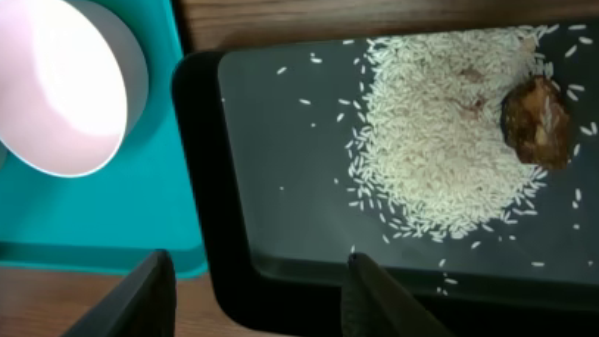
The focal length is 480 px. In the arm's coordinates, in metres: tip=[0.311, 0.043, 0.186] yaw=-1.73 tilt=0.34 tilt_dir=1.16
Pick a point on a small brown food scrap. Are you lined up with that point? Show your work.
Small brown food scrap: pixel (536, 119)
Spot straight below the gripper: (370, 55)
Error right in the picture ~ 0.082 m
Error up in the picture ~ -0.018 m
Picture right, in the arm's axes = (cos(yaw), sin(yaw)) = (cos(-1.73), sin(-1.73)) = (-0.159, -0.987)
Picture up, in the arm's axes = (-sin(yaw), cos(yaw)) = (0.987, -0.159)
Move = error right * picture right + error up * picture up = 0.082 * (-0.159, -0.987) + (-0.018) * (0.987, -0.159) = (-0.031, -0.078) m
Goal = tip + move = (0.311, 0.043) + (-0.031, -0.078) = (0.280, -0.035) m
Length of the move = sqrt((-0.031)**2 + (-0.078)**2) = 0.084 m
Lined up (within 0.02 m)? 0.084 >= 0.02, so no
